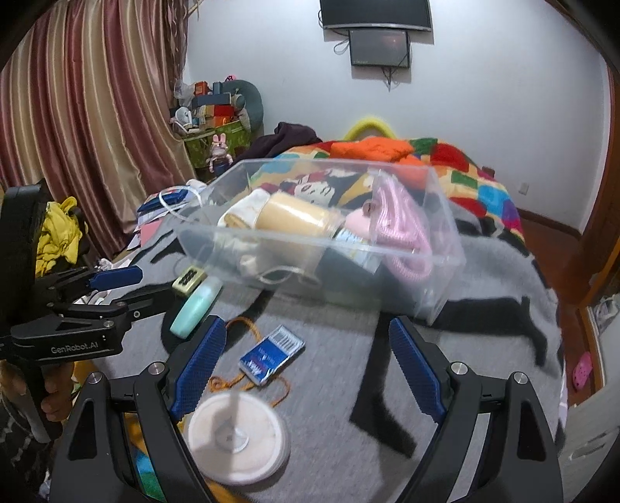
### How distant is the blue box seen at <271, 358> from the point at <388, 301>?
About 10.3 cm

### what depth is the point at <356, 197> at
About 29.7 cm

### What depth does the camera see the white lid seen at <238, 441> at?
About 10.3 cm

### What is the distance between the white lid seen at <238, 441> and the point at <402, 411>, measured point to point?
About 11.0 cm

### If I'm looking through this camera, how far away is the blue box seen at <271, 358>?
About 16.6 cm

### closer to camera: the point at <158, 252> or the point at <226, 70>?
The point at <158, 252>

